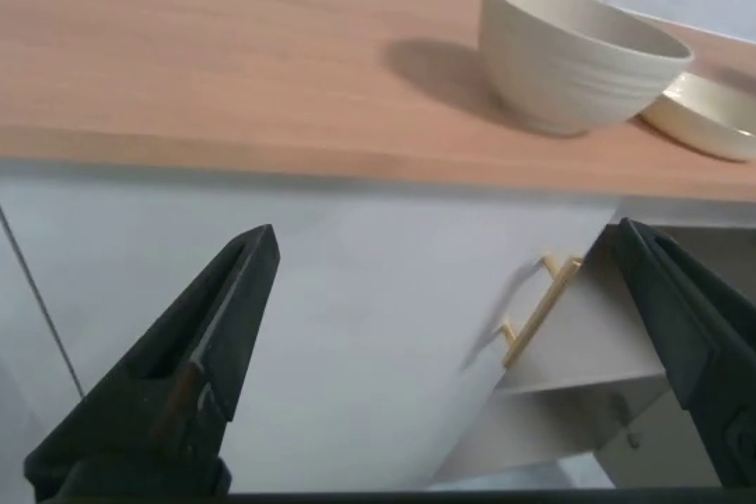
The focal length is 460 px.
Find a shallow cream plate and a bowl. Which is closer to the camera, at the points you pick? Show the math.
Shallow cream plate: at (744, 139), depth: about 31.5 cm
Bowl: at (581, 63), depth: about 23.1 cm
Compare the depths: 23.1 < 31.5
Closer to the camera: bowl
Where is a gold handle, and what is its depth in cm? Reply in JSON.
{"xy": [563, 273], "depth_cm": 32.9}
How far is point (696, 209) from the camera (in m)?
0.350
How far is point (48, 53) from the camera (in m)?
0.211
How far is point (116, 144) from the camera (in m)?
0.181
